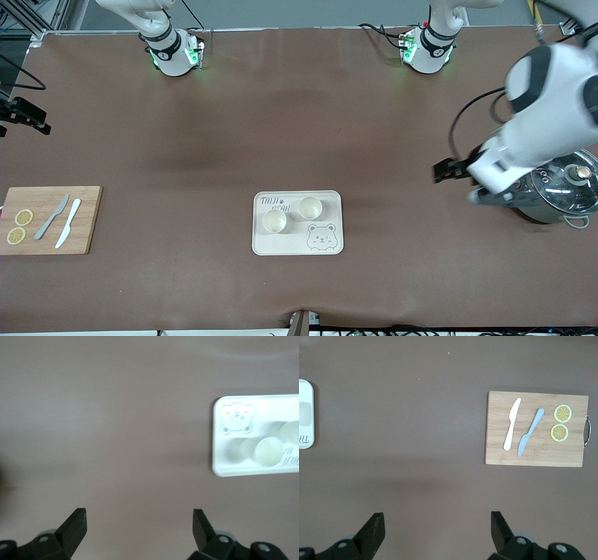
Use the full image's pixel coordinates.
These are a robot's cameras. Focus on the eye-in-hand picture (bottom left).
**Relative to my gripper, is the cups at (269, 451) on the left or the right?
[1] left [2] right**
2

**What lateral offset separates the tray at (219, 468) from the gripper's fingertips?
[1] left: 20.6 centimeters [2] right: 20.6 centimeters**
2

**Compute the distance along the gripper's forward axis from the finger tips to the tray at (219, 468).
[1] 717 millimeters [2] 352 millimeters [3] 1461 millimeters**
2

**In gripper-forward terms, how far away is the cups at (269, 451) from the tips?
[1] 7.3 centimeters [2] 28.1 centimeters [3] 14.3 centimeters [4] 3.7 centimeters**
2

